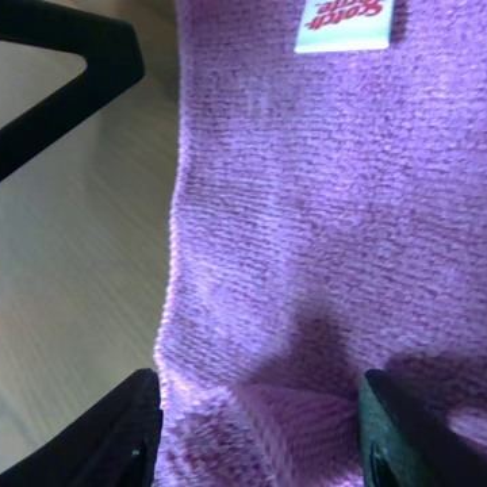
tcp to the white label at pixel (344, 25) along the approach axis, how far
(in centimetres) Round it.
4 cm
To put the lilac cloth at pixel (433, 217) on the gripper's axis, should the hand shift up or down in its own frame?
Up
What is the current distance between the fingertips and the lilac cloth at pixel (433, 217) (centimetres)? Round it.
5 cm
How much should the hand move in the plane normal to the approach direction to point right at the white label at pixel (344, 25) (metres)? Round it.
Right: 0.02 m, up: 0.07 m
